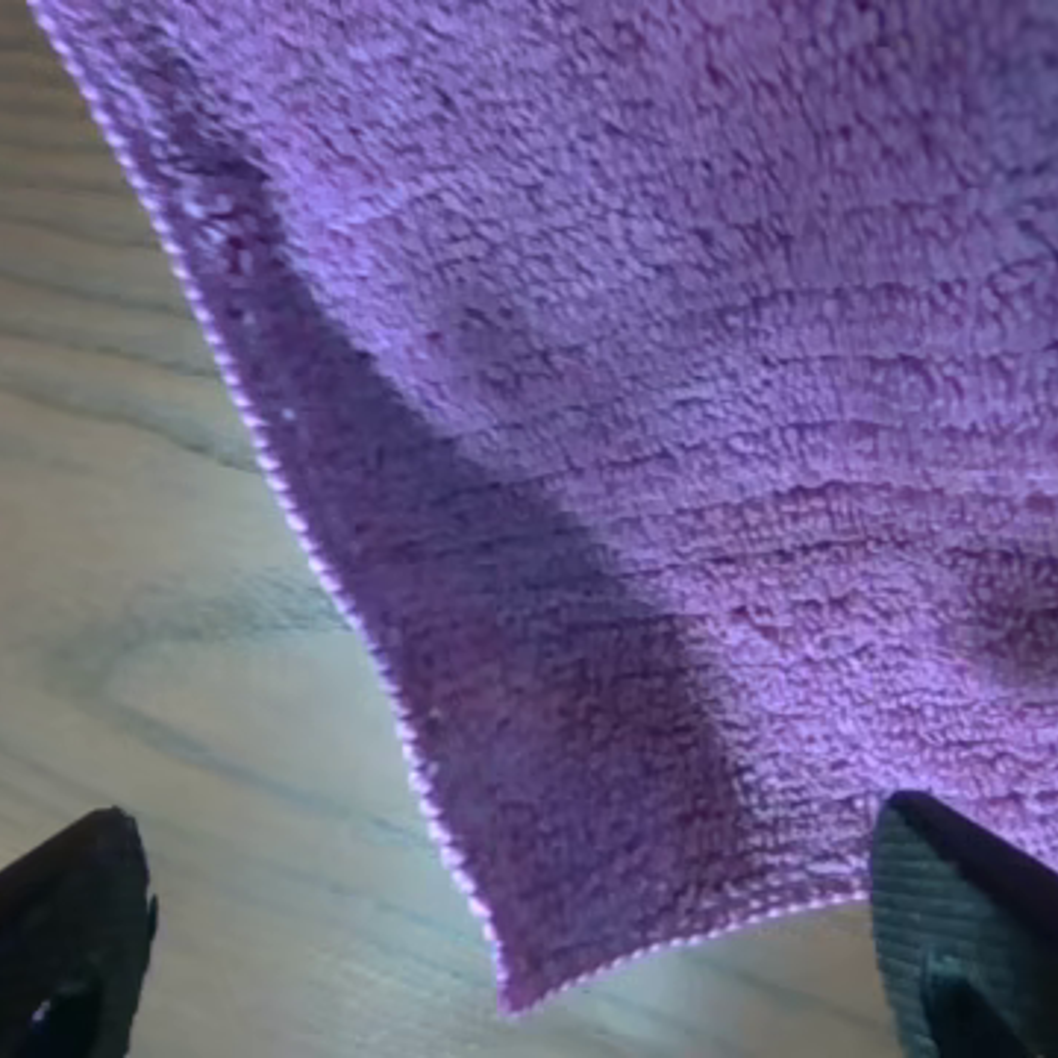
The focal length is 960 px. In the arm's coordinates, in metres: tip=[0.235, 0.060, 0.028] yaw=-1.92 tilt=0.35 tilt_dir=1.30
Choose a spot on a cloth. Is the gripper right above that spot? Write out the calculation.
Cloth: at (827, 342)
Where the gripper would land: (578, 687)
Offset right in the picture ≈ 0.023 m
Offset up in the picture ≈ 0.047 m
Picture right, in the arm's axes = (cos(yaw), sin(yaw)) = (cos(-1.92), sin(-1.92)) = (-0.342, -0.940)
Picture up, in the arm's axes = (-sin(yaw), cos(yaw)) = (0.940, -0.342)
Move = offset right × picture right + offset up × picture up = 0.023 × (-0.342, -0.940) + 0.047 × (0.940, -0.342) = (0.036, -0.038) m
Goal = tip + move = (0.235, 0.060) + (0.036, -0.038) = (0.271, 0.022) m
Length of the move = √(0.036² + (-0.038)²) = 0.052 m
Lined up (within 0.02 m)? 0.052 ≥ 0.02, so no
